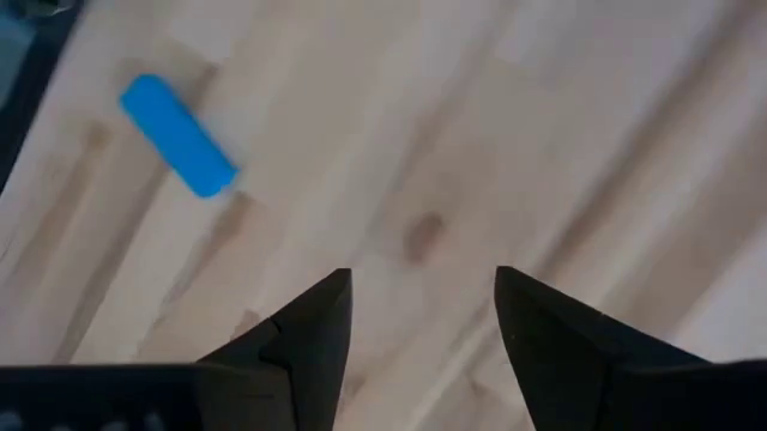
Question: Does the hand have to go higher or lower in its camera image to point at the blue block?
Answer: Direction: up.

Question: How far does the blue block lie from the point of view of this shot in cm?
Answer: Depth: 22.3 centimeters.

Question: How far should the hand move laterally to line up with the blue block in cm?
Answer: Just about 14.4 centimeters to the left.

